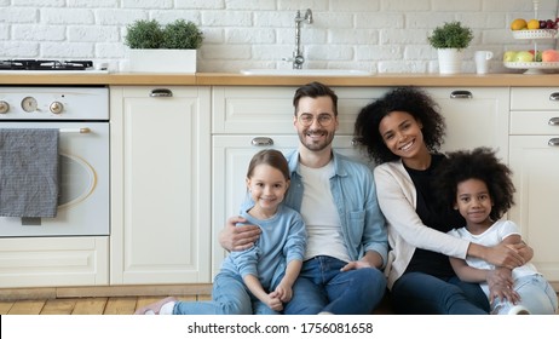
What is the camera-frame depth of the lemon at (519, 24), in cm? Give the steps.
Edges: (510, 24), (527, 24)
Real size across the view ≈ 7.3 cm
Apparent size = 527 - 510 = 17 px
Focal length ≈ 870 px
Depth = focal length · real size / apparent size = 870 · 7.3 / 17 = 373.6 cm
